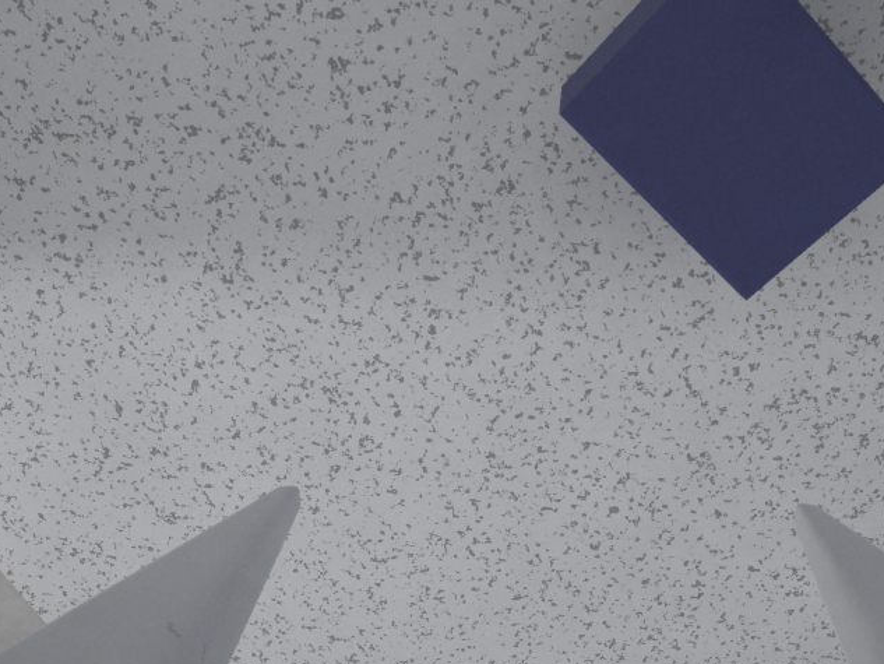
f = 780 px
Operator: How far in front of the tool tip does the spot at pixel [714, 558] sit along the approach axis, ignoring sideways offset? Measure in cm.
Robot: Something like 10.3 cm.
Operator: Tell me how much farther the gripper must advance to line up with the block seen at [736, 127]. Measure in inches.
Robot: Close to 2.3 in.
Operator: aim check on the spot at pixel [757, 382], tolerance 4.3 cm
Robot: Nope.
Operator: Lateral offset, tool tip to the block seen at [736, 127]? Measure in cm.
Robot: Roughly 3.3 cm to the right.
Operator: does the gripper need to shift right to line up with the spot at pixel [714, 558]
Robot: Yep.
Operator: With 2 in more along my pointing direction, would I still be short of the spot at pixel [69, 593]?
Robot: Yep.
